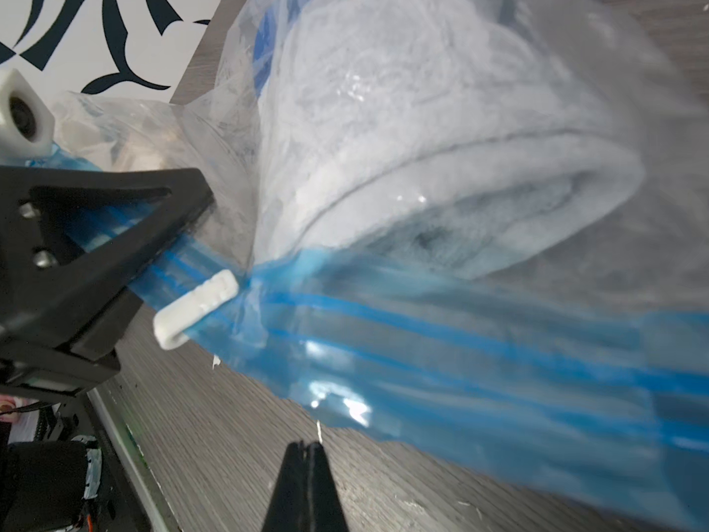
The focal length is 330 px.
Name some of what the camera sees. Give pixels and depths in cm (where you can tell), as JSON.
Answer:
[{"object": "white slider", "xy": [196, 307], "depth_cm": 11.0}, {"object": "blue zip strip", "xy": [468, 338]}]

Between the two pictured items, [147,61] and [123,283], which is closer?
[123,283]

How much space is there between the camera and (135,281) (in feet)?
0.369

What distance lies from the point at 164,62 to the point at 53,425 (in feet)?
1.631

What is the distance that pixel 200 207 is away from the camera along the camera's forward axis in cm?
12.8

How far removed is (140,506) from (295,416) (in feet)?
0.520

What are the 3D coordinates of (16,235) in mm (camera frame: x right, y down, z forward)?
(-114, -10, 98)

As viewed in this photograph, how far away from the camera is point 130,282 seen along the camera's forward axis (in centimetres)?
11.2

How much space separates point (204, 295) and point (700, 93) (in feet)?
0.708

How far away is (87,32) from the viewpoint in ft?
1.352

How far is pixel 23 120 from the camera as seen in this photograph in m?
0.141

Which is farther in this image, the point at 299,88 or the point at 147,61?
the point at 147,61

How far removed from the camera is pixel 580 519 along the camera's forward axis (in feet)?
0.458

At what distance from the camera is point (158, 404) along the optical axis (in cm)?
26.8

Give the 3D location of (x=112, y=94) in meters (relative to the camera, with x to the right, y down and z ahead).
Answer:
(-0.362, -0.241, 0.455)

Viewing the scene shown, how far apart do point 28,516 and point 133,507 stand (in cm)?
7.2

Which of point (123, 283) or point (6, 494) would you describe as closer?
point (123, 283)

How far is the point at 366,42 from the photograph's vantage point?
107mm
